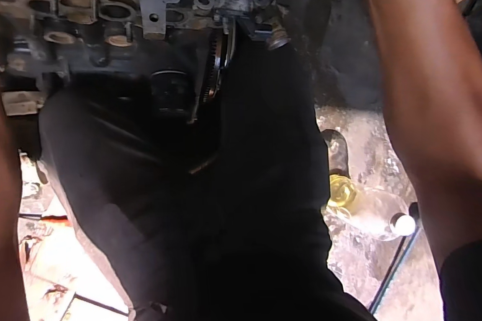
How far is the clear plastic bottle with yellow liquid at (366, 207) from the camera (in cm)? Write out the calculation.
Opposite edges: (329, 196), (415, 227)
Physical size: about 23.1 cm
Apparent size = sqrt((415 - 329)^2 + (227 - 196)^2) = 91 px
Focal length: about 300 px
Distance = focal length * physical size / apparent size = 300 * 23.1 / 91 = 76.2 cm
